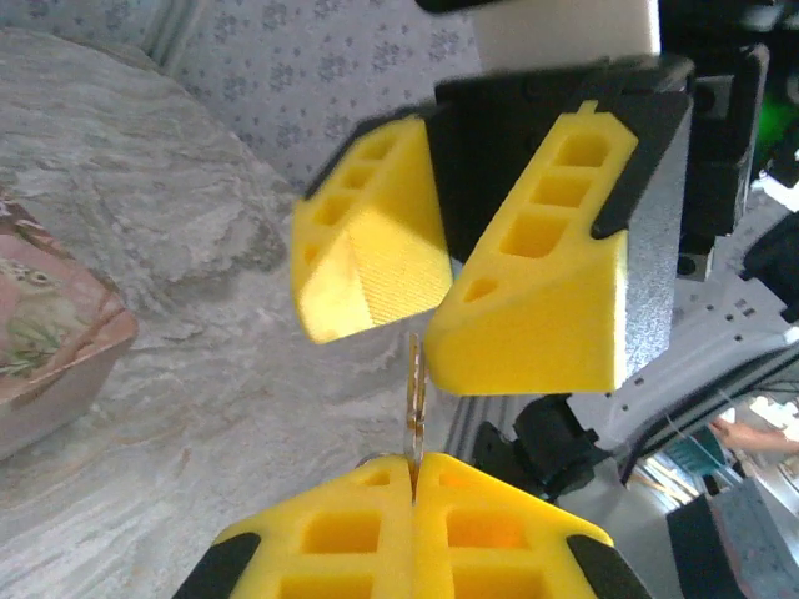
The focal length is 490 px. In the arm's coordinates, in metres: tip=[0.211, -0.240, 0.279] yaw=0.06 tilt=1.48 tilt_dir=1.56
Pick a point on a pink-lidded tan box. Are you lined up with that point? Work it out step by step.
Pink-lidded tan box: pixel (68, 327)
Where the gripper would land, going straight down: below the picture
Offset right in the picture ≈ -0.108 m
Offset up in the picture ≈ 0.158 m
Picture right, in the arm's axes = (cos(yaw), sin(yaw)) = (cos(0.06), sin(0.06)) = (0.998, 0.060)
Picture up, in the arm's axes = (-sin(yaw), cos(yaw)) = (-0.060, 0.998)
Move = offset right × picture right + offset up × picture up = -0.108 × (0.998, 0.060) + 0.158 × (-0.060, 0.998) = (-0.117, 0.151) m
Target = tip + move = (0.211, -0.240) + (-0.117, 0.151) = (0.094, -0.089) m
Distance to move = √((-0.117)² + 0.151²) = 0.191 m
Lined up (within 0.02 m)? 0.191 ≥ 0.02, so no
